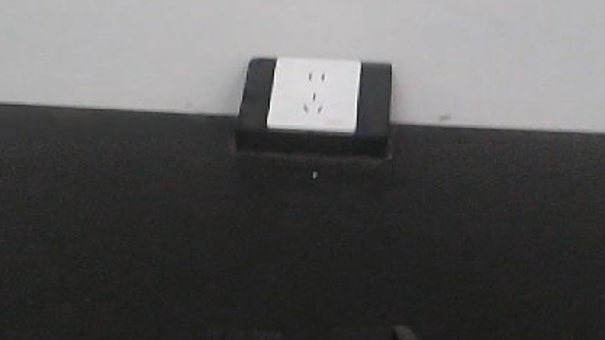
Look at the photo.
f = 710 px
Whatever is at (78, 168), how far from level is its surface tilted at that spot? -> 0°.
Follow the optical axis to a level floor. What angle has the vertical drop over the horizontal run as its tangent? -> 28°.
